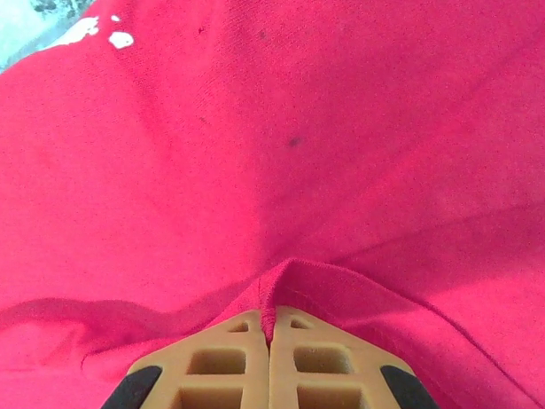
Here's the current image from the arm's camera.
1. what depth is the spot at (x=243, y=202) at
Maybe 11.9 cm.
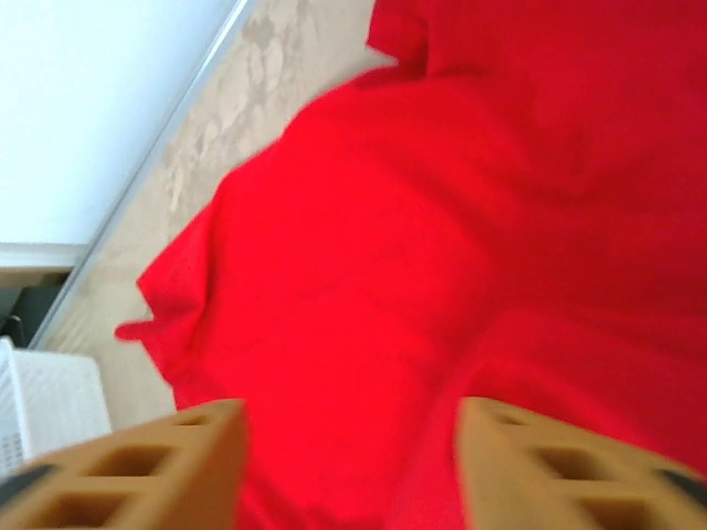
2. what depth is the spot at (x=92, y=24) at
Maybe 42.9 cm.
